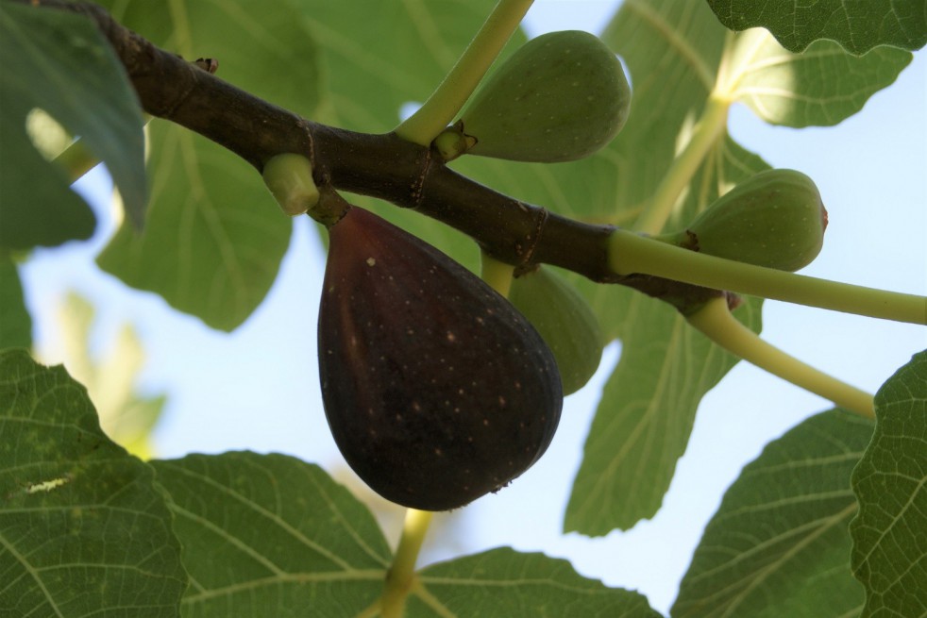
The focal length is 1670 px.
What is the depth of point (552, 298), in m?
0.353
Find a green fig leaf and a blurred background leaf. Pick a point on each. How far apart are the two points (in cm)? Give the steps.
Green fig leaf: at (201, 231), depth ~ 49.2 cm
Blurred background leaf: at (805, 79), depth ~ 46.7 cm
Difference in the image plane ~ 17.7 cm
Depth difference = 49.2 - 46.7 = 2.5 cm
Straight-line distance = sqrt(difference in the image plane**2 + depth difference**2) = sqrt(17.7**2 + 2.5**2) = 17.9 cm
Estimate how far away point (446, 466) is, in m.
0.310
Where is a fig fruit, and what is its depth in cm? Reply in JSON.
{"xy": [429, 369], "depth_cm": 30.6}
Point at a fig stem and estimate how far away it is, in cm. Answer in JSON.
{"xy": [776, 359], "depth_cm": 37.1}
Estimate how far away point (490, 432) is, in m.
0.310
